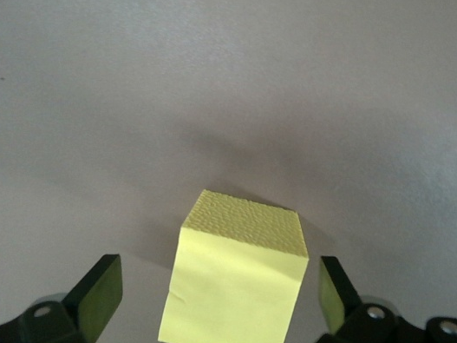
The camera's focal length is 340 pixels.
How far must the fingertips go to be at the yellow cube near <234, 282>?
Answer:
approximately 1.0 centimetres
